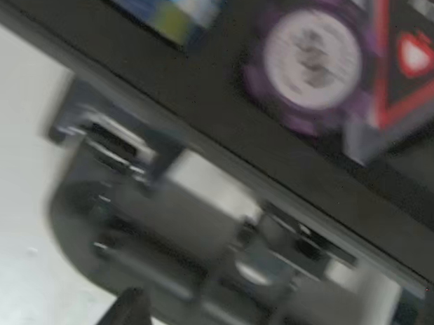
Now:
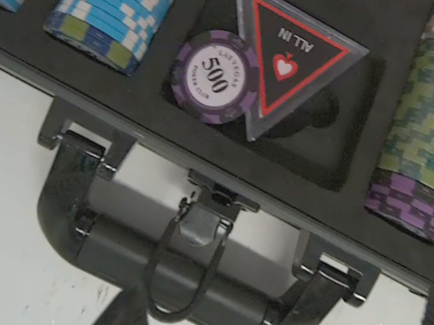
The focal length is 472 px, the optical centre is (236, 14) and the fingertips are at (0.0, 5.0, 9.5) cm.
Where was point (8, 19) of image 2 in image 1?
out of view
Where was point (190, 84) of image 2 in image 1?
[273, 68]
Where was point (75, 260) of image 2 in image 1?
[95, 278]
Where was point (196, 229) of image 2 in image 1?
[260, 267]
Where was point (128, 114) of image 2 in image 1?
[182, 113]
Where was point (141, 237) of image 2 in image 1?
[184, 260]
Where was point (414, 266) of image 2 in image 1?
out of view
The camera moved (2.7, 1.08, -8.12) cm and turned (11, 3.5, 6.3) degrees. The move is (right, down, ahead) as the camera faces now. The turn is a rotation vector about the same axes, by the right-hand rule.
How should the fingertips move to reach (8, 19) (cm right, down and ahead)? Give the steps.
Same point in image 1: out of view, so can't triangulate
Depth by eye ≈ 19.7 cm
Right of the camera = (x - centre x) · depth / focal length = (8 - 236) · 19.7 / 472 = -9.5 cm
Down from the camera = (y - centre y) · depth / focal length = (19 - 14) · 19.7 / 472 = 0.2 cm
From the fingertips = (right, down, depth) - fingertips = (-9.5, 0.2, 19.7) - (0.0, 5.0, 9.5) = (-9.5, -4.8, 10.2) cm
Would the fingertips close on that exact spot? no
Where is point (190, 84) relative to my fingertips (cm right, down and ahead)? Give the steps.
Same point in image 1: (273, 68)
Lens distortion: small
Corrected for the turn = (273, 68) rotated by (-11, -3.5, -6.3) degrees = (256, 160)
Shift in y = 160 - 84 = 76 px
Pixels from centre = 160 - 14 = 146 px
Depth = (focal length · move down - pixels from centre · move ahead) / shift = (472 · 1.08 - 146 · (-8.12)) / 76 = (509.76 - (-1185.52)) / 76 = 1695.28 / 76 = 22.3 cm
Right of the camera ≈ -2.2 cm
Down from the camera ≈ 3.1 cm
From the fingertips = (right, down, depth) - fingertips = (-2.2, 3.1, 22.3) - (0.0, 5.0, 9.5) = (-2.2, -1.9, 12.8) cm
Would the fingertips close on that exact spot? no
